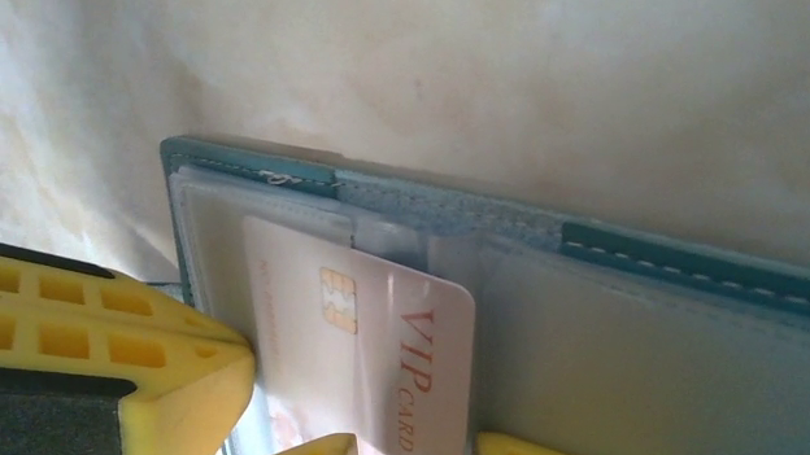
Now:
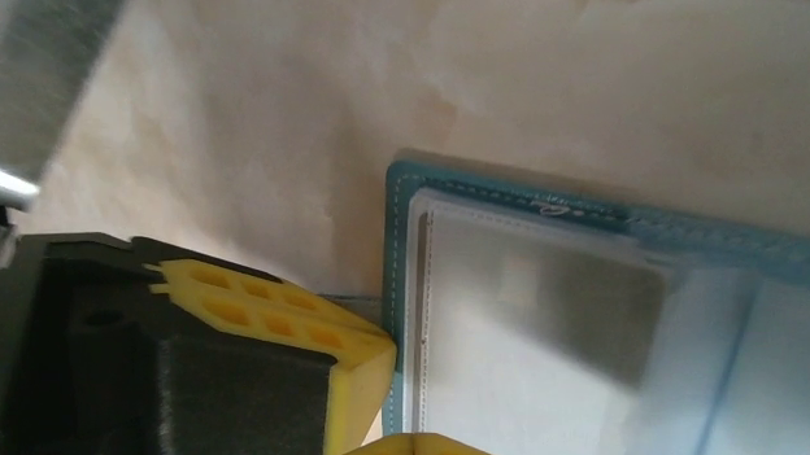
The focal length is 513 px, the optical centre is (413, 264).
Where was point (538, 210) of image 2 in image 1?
[266, 180]
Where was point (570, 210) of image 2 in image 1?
[290, 178]
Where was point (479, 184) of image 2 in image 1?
[225, 158]
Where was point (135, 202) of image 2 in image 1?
[17, 202]
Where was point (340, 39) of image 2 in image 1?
[110, 20]
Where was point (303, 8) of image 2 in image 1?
out of view
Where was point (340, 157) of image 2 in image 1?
[137, 142]
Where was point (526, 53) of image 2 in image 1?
[236, 17]
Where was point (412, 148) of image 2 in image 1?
[181, 127]
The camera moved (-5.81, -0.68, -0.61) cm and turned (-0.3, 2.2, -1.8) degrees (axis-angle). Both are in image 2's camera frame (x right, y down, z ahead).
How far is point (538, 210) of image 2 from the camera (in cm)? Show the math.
In image 1: (266, 180)
Lens distortion: small
Corrected for the turn = (266, 180) rotated by (0.3, -2.2, 1.8) degrees = (247, 171)
Disparity in x = 247 - 538 = -291 px
Pixels from centre = 247 - 413 = -166 px
Depth = (focal length * move right - pixels from centre * move ahead) / disparity = (513 * (-5.81) - (-166) * (-0.61)) / (-291) = (-2980.53 - 101.26) / (-291) = -3081.79 / (-291) = 10.6 cm
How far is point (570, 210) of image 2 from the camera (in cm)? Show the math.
In image 1: (290, 178)
Lens distortion: small
Corrected for the turn = (290, 178) rotated by (0.3, -2.2, 1.8) degrees = (272, 170)
Disparity in x = 272 - 570 = -298 px
Pixels from centre = 272 - 413 = -141 px
Depth = (focal length * move right - pixels from centre * move ahead) / disparity = (513 * (-5.81) - (-141) * (-0.61)) / (-298) = (-2980.53 - 86.01) / (-298) = -3066.54 / (-298) = 10.3 cm
